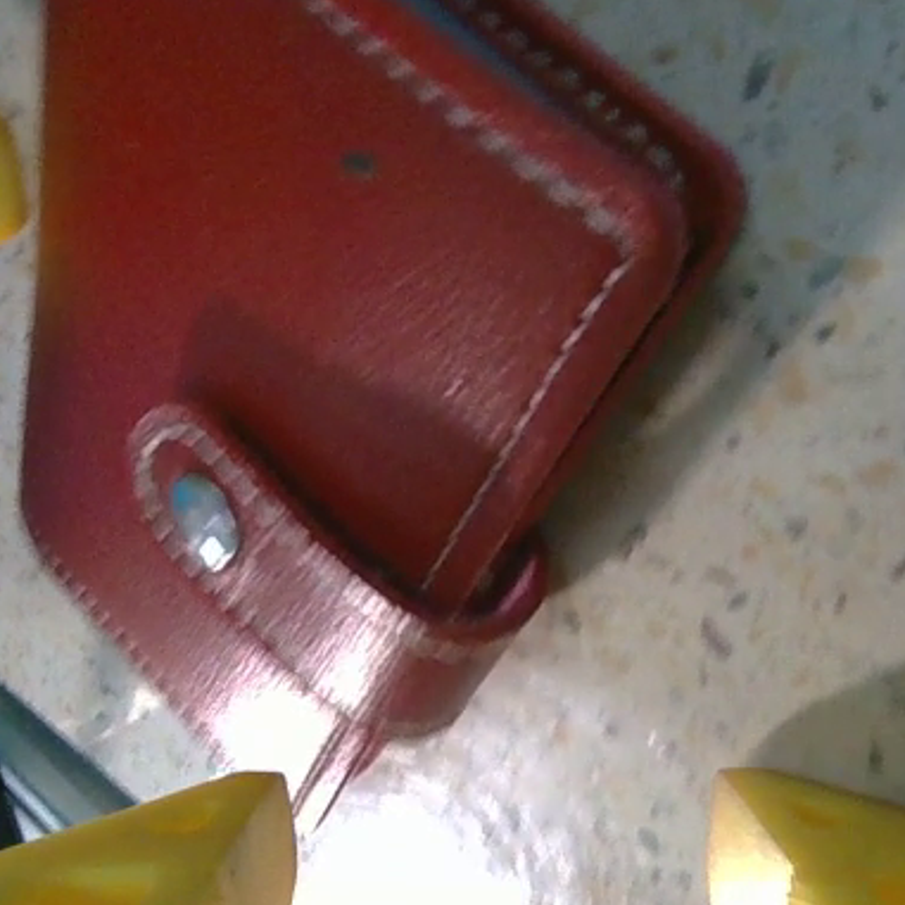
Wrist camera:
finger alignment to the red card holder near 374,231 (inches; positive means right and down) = 0, -2
